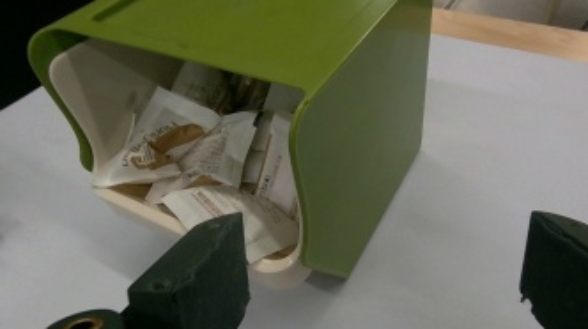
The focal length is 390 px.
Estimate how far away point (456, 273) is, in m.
0.222
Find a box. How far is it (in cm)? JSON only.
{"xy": [339, 50], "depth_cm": 13.7}
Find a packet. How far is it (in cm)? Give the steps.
Pixel: (176, 121)
Edges: (128, 183), (190, 102)
Apparent span = sqrt((190 - 128)^2 + (183 - 102)^2) = 102 px
True span: about 5.5 cm
Depth = focal length * true span / apparent span = 390 * 5.5 / 102 = 21.0 cm
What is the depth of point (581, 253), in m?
0.076
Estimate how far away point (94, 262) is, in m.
0.248
